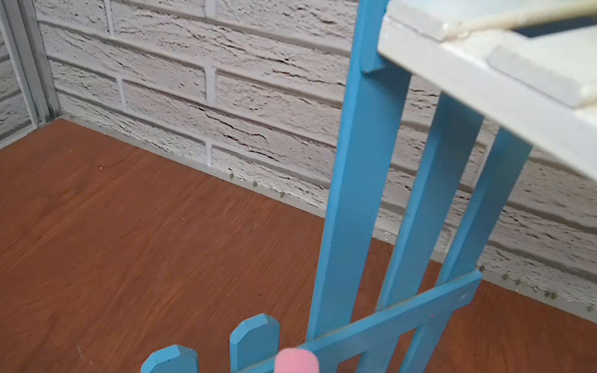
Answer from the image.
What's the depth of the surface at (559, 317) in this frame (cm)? 41.8cm
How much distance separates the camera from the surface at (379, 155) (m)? 0.147m
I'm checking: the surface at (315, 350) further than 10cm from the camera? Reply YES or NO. YES
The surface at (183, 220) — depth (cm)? 48.9cm
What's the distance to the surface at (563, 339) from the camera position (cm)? 39.8cm
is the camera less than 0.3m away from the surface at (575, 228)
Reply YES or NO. NO
